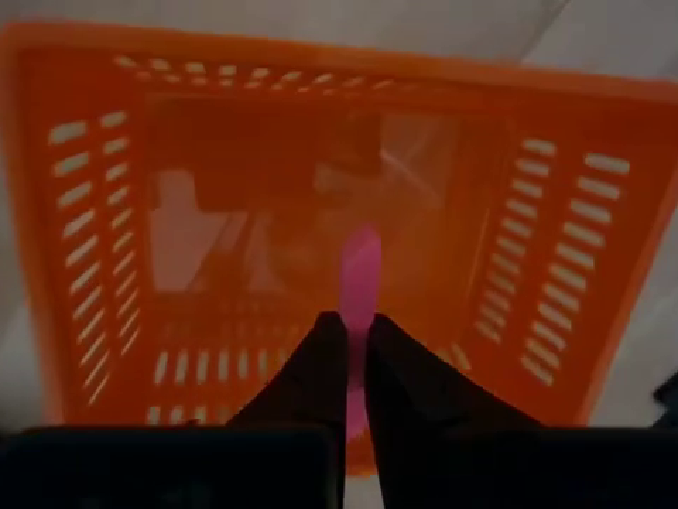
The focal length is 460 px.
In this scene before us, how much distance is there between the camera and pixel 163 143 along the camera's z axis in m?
0.138

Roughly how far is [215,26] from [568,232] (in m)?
0.121

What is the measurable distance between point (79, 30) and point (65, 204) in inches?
1.50

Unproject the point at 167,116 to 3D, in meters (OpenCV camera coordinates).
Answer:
(-0.052, -0.041, 0.135)

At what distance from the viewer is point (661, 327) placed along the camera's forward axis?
233mm

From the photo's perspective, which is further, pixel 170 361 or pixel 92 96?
pixel 170 361

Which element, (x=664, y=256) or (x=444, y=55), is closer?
(x=444, y=55)

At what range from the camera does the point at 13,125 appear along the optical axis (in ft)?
0.255

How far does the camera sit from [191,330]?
0.162 meters

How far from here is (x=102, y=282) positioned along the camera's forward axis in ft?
0.394

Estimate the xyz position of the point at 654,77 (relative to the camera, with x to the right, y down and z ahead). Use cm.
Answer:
(11.6, -6.5, 17.4)

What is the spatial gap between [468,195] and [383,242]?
3.5 cm

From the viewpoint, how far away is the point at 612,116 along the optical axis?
0.124 meters

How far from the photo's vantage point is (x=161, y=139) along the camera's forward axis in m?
0.137

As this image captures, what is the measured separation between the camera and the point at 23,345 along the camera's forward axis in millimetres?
157

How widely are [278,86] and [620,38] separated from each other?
126mm

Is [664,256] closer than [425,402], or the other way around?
[425,402]

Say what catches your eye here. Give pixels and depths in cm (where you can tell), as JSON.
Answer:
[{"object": "orange bin", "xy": [88, 255], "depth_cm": 11.0}, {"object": "small pink eraser", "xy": [358, 283]}]
